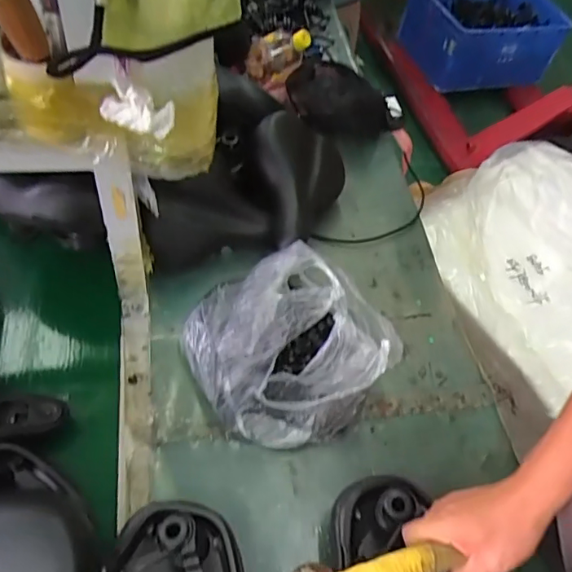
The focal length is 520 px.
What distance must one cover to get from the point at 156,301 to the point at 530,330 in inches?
28.66

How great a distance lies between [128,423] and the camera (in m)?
0.691

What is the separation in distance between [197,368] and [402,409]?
0.299 m

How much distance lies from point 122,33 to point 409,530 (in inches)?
21.48

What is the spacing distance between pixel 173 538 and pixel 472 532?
0.969 feet

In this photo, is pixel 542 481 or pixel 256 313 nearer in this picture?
pixel 542 481

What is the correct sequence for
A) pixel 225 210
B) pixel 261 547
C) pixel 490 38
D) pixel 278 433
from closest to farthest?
pixel 261 547
pixel 278 433
pixel 225 210
pixel 490 38

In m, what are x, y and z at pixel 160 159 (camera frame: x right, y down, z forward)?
(-0.139, -0.139, 0.576)

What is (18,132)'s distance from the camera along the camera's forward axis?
1.733 ft

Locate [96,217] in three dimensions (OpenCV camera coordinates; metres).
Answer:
(-0.259, -0.093, 0.716)

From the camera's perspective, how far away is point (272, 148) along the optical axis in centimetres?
85.4

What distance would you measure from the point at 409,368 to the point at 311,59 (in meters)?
0.736

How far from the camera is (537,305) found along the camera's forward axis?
106.9 centimetres

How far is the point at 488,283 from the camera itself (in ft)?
3.620

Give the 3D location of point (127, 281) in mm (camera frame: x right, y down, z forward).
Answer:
(-233, -7, 769)

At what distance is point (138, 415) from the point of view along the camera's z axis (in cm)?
69.9

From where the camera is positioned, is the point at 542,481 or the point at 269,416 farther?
the point at 269,416

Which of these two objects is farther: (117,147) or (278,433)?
(278,433)

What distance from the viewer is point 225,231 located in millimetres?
828

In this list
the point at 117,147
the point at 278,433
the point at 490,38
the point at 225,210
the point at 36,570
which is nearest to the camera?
the point at 36,570

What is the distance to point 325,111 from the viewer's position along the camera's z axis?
3.624 ft

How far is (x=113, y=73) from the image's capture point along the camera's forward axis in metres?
0.503

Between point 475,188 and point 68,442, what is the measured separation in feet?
3.230
